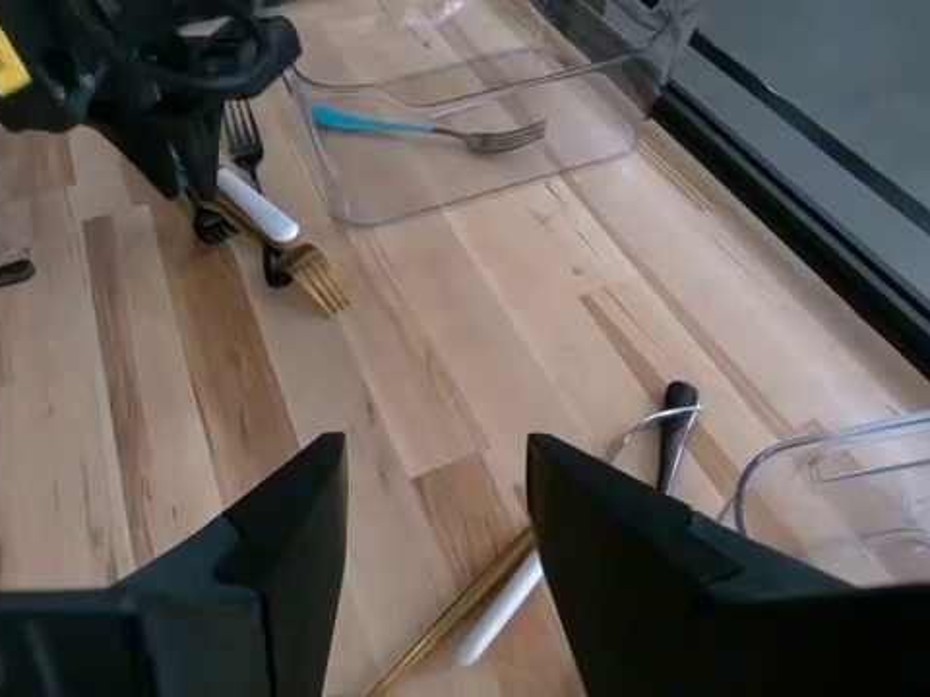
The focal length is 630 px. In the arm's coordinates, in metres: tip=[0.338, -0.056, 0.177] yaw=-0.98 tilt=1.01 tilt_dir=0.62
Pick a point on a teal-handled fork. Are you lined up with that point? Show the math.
Teal-handled fork: at (423, 128)
Where the gripper would land if lowered straight down: (433, 668)
Offset right in the picture: about 0.008 m
Offset up in the picture: about 0.355 m
Picture right, in the arm's axes = (cos(yaw), sin(yaw)) = (cos(-0.98), sin(-0.98)) = (0.557, -0.830)
Picture up, in the arm's axes = (-sin(yaw), cos(yaw)) = (0.830, 0.557)
Move = offset right * picture right + offset up * picture up = 0.008 * (0.557, -0.830) + 0.355 * (0.830, 0.557) = (0.299, 0.191) m
New position = tip + move = (0.338, -0.056) + (0.299, 0.191) = (0.637, 0.135) m
Distance to move = sqrt(0.299^2 + 0.191^2) = 0.355 m
Lined up (within 0.02 m)? 0.355 >= 0.02, so no
